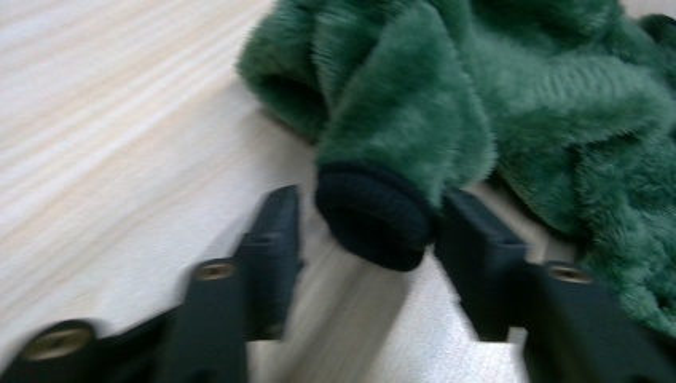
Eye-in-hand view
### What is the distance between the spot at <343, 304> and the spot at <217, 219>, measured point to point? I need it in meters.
From the spot at <343, 304> to the spot at <217, 219> it is 0.050 meters.

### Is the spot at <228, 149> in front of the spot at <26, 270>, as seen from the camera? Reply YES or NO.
NO

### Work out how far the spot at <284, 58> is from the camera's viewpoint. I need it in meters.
The spot at <284, 58> has a depth from the camera of 0.115 meters.

